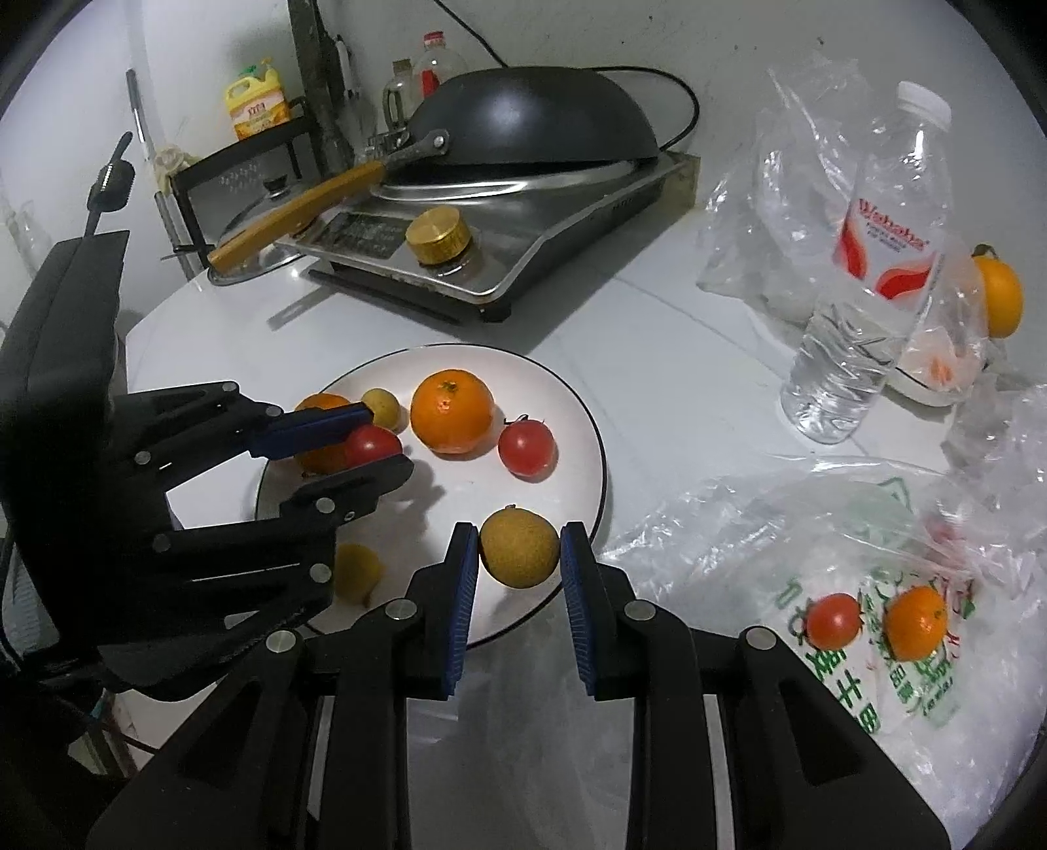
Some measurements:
Question: How far does the orange at x=452, y=405 sit from the dull yellow-brown round fruit at x=517, y=541, in mm? A rough figure will do. Answer in JSON.
Answer: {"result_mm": 94}

Question: Looking at the picture, what's the actual width of the orange at x=452, y=405, in mm? A rough figure will do. Answer in JSON.
Answer: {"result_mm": 42}

Question: Hey, how wide's the tomato at x=525, y=444, in mm? A rough figure will do. Answer in JSON.
Answer: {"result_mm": 27}

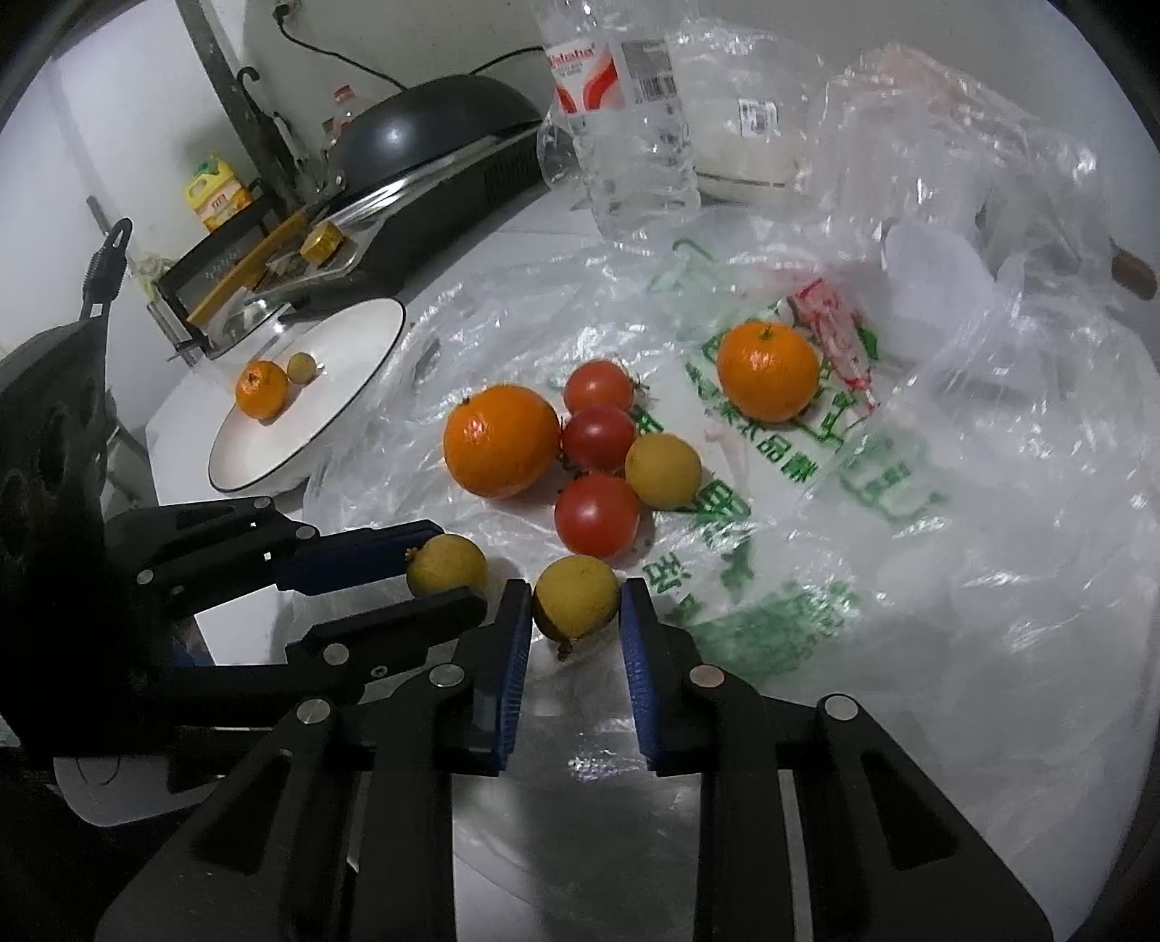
Question: How far does the similar rough-skinned yellow fruit at x=578, y=590 sit from the small yellow fruit at x=662, y=466, in mm? A rough figure will do. Answer in JSON.
Answer: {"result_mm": 50}

Question: Looking at the picture, what's the actual width of the small yellow fruit at x=662, y=466, in mm? A rough figure will do. Answer in JSON.
Answer: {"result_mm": 25}

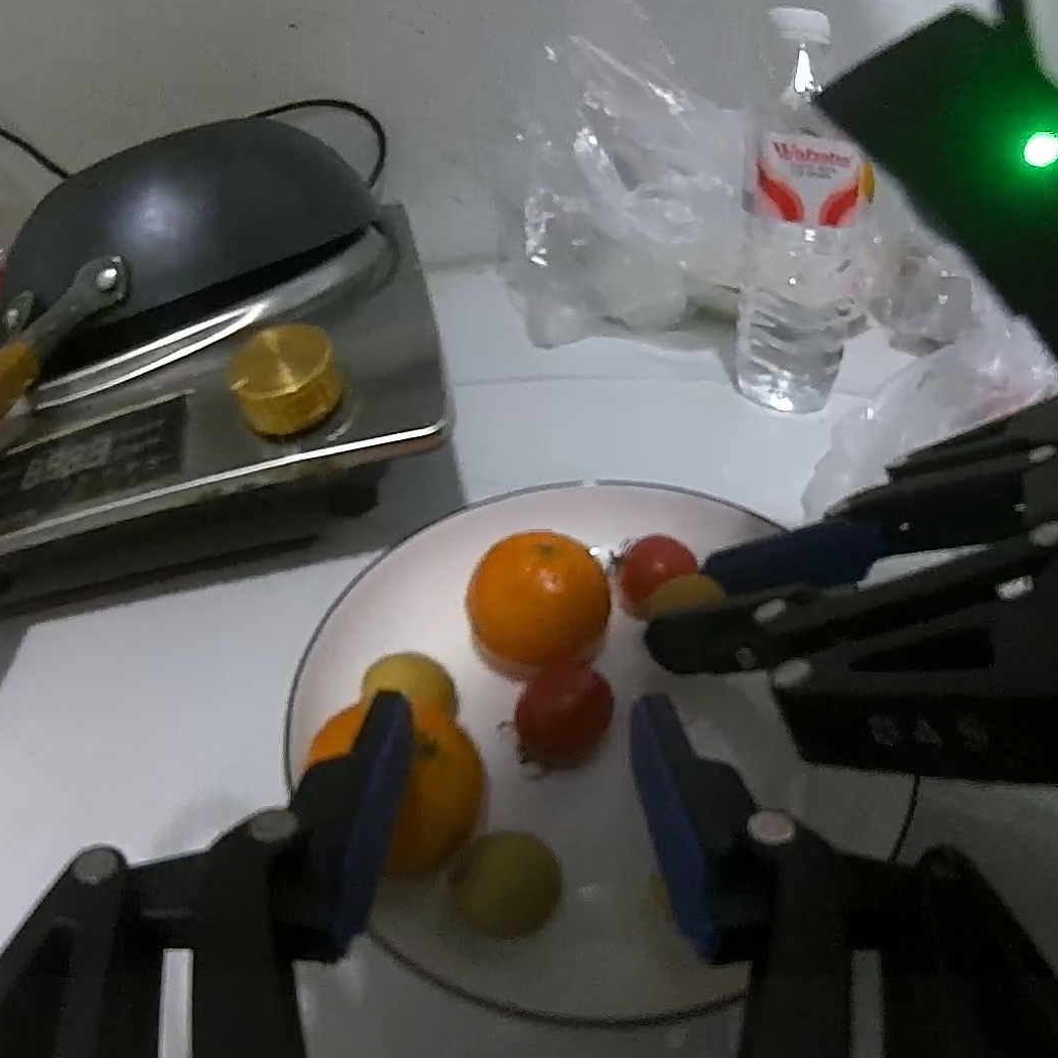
Question: How far does the plastic bag at x=623, y=171 sit from the white plate at x=607, y=962, in mm? A rough figure will do. Answer in JSON.
Answer: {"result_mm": 385}

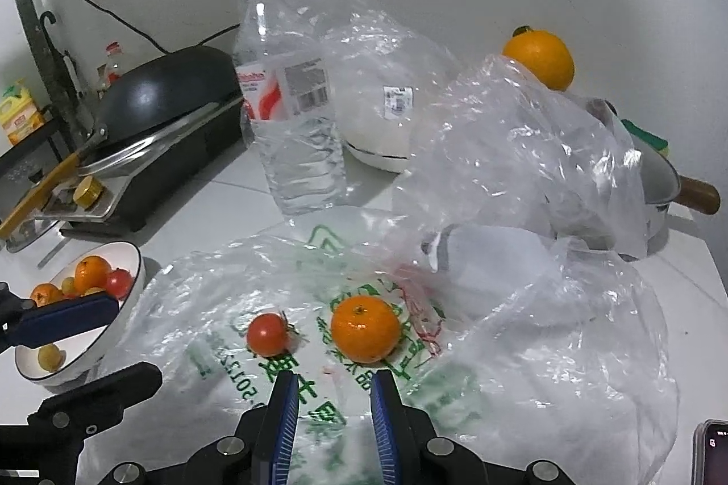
Question: How far does the orange at x=365, y=327 sit from the tomato at x=267, y=333, in mm? A rough figure will do. Answer in JSON.
Answer: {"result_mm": 63}

